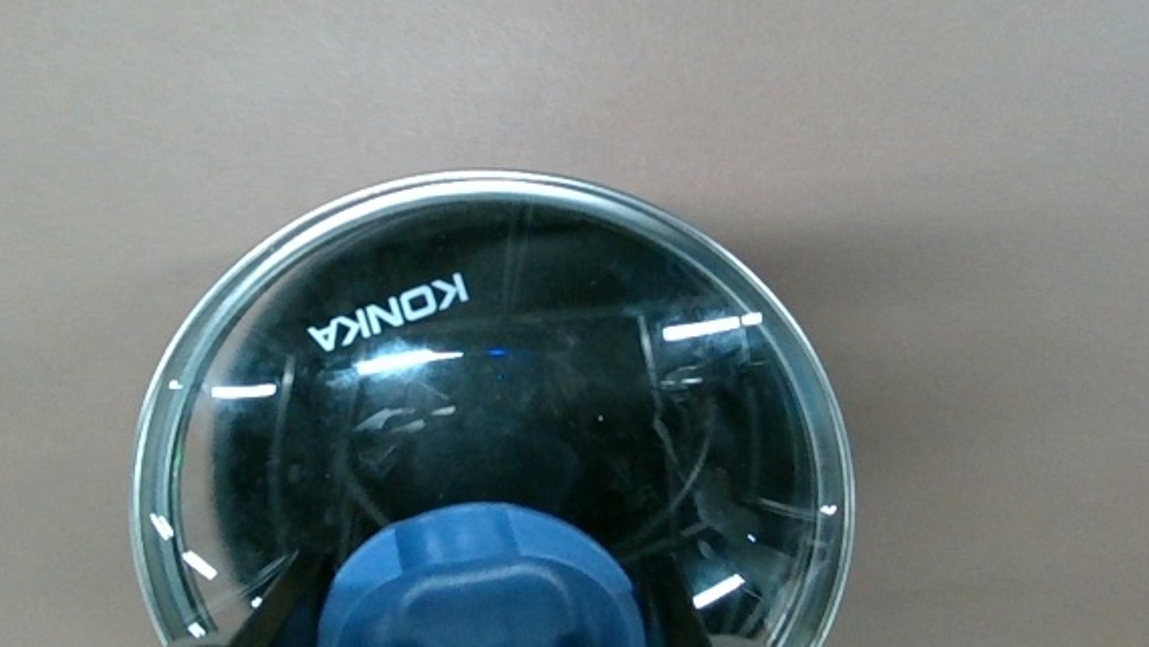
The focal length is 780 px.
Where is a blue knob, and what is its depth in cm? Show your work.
Position in the image: (488, 627)
Endpoints: (317, 635), (646, 635)
Size in pixels = 646 - 317 = 329 px
Real size ≈ 5.8 cm
Depth = focal length * real size / size in pixels = 780 * 5.8 / 329 = 13.8 cm
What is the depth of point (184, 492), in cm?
18.6
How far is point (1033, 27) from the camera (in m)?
0.280
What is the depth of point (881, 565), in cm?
32.2
